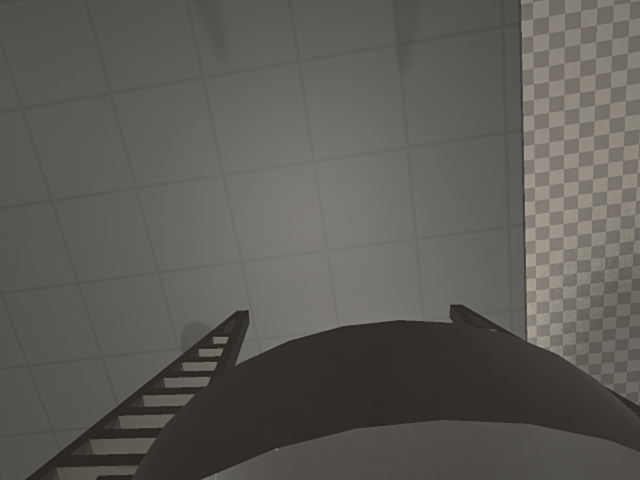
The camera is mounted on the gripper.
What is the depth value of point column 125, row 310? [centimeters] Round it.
22 centimeters.
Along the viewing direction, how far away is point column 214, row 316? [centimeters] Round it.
22 centimeters.
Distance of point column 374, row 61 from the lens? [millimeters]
180 millimeters.
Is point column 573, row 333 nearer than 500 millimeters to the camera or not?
No.
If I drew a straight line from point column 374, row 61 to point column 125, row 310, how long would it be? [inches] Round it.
7 inches.
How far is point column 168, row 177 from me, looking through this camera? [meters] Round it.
0.20 meters.
